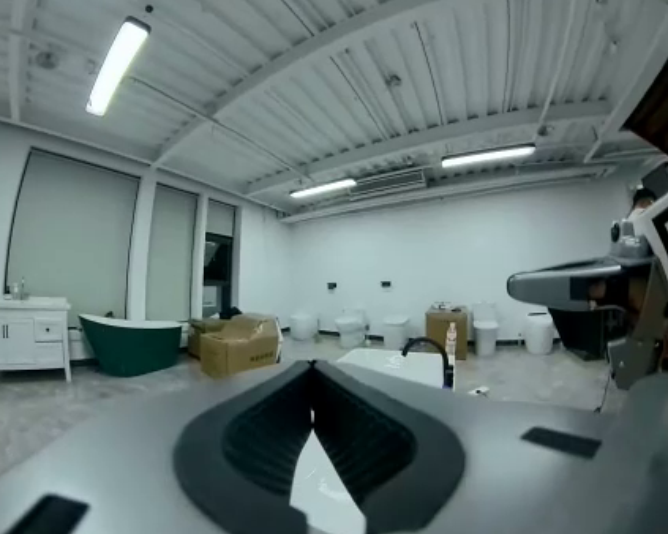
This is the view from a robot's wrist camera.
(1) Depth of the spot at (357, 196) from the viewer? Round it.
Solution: 405 cm.
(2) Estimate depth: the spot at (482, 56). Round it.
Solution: 144 cm.
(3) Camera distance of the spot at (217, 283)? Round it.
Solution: 393 cm.
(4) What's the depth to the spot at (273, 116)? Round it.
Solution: 224 cm.
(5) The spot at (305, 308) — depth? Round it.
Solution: 509 cm.
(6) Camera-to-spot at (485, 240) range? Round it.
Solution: 362 cm.
